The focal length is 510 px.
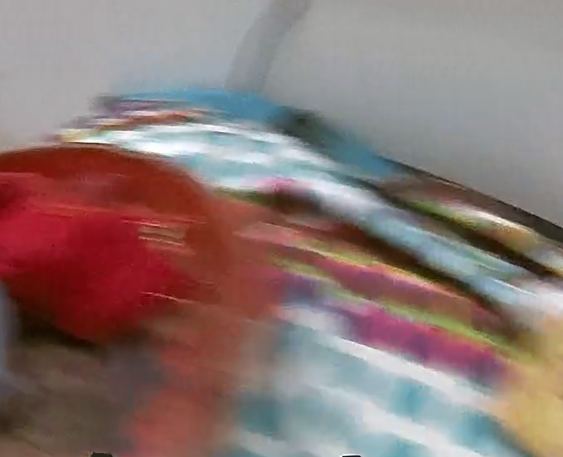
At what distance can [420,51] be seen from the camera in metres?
0.36

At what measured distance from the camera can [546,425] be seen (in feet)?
0.61

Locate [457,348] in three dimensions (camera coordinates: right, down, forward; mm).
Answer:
(93, 59, 250)

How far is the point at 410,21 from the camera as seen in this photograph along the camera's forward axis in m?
0.35

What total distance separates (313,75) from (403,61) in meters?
0.08

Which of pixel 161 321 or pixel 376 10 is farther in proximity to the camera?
pixel 376 10

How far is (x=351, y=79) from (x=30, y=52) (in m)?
0.44

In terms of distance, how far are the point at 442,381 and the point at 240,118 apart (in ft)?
0.86

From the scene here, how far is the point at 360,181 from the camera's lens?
13.41 inches

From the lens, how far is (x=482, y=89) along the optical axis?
1.141 feet

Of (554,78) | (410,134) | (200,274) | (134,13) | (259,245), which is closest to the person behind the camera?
(259,245)

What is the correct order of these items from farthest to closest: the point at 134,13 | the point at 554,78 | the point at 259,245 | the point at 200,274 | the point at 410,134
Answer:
the point at 134,13 > the point at 410,134 > the point at 554,78 > the point at 200,274 > the point at 259,245

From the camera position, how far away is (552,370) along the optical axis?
188mm

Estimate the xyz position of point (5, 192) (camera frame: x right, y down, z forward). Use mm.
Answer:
(-148, -26, 251)

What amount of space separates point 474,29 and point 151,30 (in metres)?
0.31

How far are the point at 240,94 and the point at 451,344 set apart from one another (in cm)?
28.1

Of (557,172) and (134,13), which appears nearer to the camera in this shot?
(557,172)

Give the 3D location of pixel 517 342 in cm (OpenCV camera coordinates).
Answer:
(13.1, 5.6, 25.5)

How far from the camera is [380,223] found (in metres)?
0.30

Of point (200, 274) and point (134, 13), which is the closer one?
point (200, 274)

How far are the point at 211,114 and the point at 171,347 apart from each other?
0.748ft

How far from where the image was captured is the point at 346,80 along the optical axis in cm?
40.6

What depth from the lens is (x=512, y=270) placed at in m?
0.29
